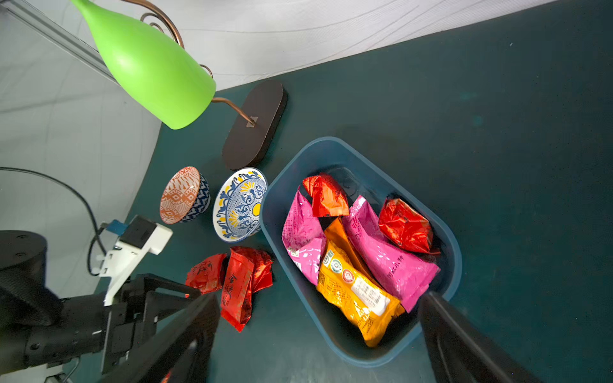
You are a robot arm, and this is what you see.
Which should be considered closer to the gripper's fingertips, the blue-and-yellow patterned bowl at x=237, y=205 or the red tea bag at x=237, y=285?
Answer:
the red tea bag
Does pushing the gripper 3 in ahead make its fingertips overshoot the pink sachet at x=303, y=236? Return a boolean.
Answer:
false
